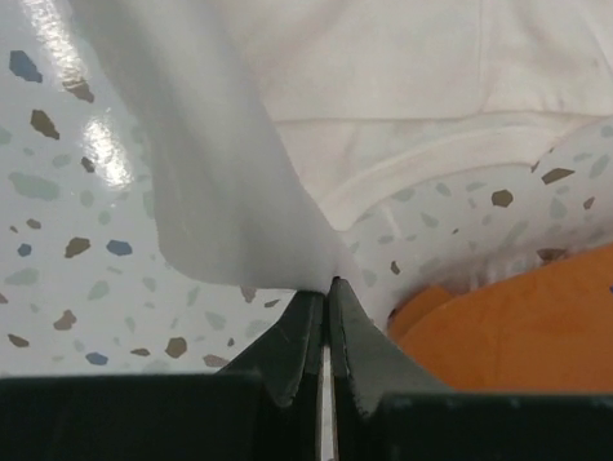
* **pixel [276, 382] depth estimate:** 7.8 cm.
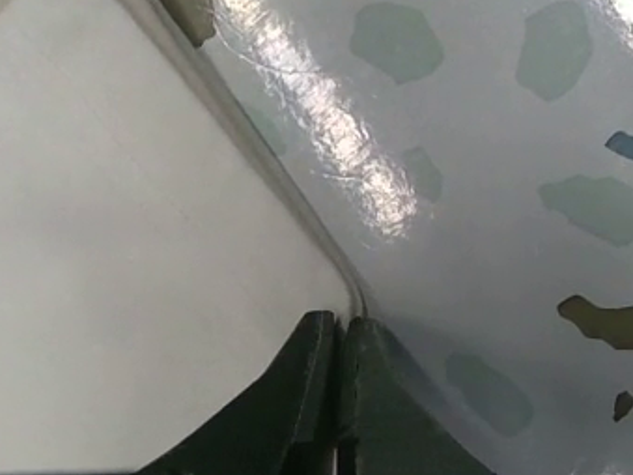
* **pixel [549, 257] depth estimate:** 14.1 cm.
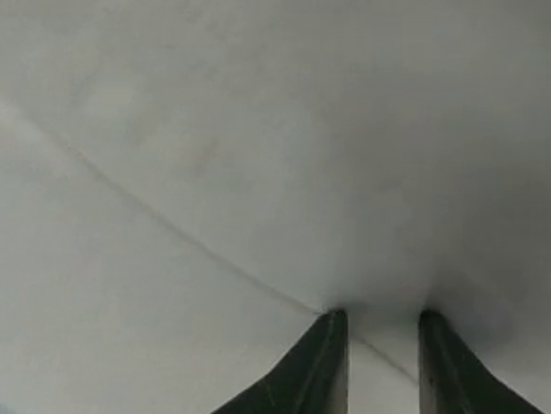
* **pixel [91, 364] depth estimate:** 16.4 cm.
